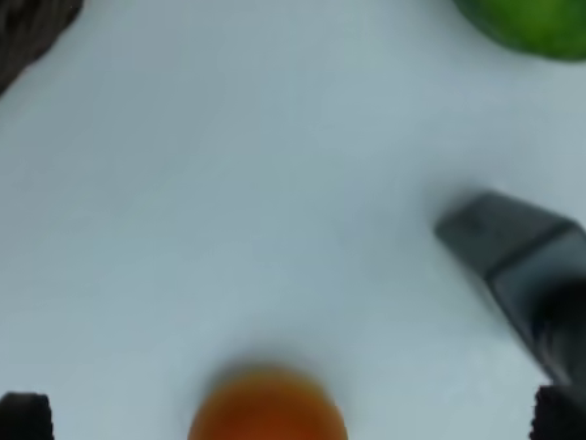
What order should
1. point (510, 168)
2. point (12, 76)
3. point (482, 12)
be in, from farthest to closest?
point (510, 168) > point (482, 12) > point (12, 76)

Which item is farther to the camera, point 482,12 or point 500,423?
point 500,423

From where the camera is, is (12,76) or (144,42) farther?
(144,42)

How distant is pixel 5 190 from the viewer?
0.330 meters

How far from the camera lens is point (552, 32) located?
0.921ft

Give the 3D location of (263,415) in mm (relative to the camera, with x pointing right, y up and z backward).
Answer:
(-11, -76, -307)

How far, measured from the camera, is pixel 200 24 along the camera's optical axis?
0.319 metres

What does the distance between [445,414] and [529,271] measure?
0.110 metres

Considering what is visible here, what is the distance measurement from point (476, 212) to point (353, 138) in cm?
5.7

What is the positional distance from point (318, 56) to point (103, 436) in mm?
188

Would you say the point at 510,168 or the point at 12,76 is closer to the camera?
the point at 12,76

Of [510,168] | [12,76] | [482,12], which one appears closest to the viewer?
[12,76]

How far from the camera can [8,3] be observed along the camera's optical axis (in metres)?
0.241

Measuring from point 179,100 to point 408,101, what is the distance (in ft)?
0.306

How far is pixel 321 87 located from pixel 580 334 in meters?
0.145

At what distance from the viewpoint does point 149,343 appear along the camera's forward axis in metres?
0.340

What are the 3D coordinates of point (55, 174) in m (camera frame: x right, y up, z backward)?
(-0.099, 0.019, -0.328)

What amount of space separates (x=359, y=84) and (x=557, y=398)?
225 millimetres

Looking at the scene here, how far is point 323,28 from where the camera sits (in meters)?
0.319

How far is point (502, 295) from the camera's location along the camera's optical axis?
0.260m

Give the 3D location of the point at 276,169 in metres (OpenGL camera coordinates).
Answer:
(-0.007, 0.021, -0.328)

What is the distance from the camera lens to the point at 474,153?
1.073 ft

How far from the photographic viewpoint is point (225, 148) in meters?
0.326
